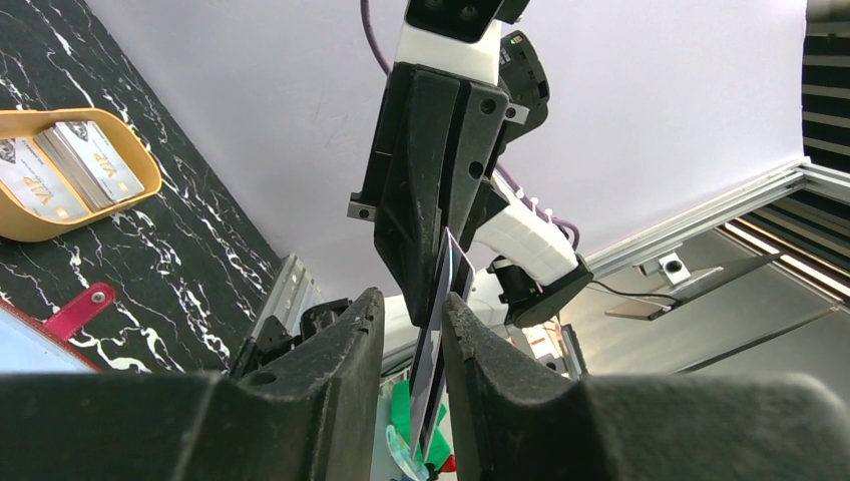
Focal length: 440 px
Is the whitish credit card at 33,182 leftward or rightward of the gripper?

left

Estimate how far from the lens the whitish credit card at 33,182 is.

38.2 cm

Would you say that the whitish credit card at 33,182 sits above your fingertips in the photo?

yes

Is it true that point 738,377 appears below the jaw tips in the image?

yes

